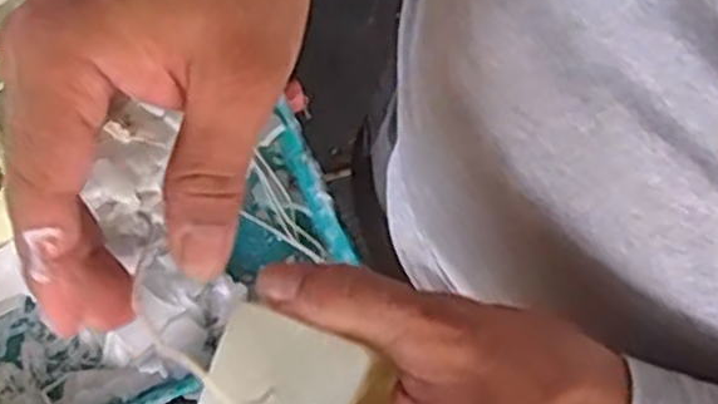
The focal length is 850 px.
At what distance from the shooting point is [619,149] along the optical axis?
260 mm

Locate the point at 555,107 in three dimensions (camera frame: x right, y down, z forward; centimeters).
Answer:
(5.8, -2.8, 26.9)

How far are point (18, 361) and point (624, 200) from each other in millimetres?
469

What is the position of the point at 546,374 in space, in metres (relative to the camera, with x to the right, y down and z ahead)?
(0.053, 0.050, 0.248)

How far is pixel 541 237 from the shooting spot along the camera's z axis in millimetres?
298

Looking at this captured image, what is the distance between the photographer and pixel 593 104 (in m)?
0.264

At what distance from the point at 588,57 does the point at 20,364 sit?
470 millimetres

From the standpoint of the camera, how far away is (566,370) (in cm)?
25.0

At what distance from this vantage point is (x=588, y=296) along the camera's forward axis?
30.0 centimetres

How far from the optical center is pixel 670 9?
0.240 metres

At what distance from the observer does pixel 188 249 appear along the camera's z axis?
253 mm

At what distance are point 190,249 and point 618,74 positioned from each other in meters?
0.135

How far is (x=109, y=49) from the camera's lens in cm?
23.0

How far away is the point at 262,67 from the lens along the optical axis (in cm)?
24.5

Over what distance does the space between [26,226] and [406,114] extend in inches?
6.74

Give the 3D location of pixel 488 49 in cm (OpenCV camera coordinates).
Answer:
(4.0, -4.8, 28.4)

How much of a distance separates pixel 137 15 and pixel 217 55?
2.4cm

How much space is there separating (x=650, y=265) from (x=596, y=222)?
2.1 cm
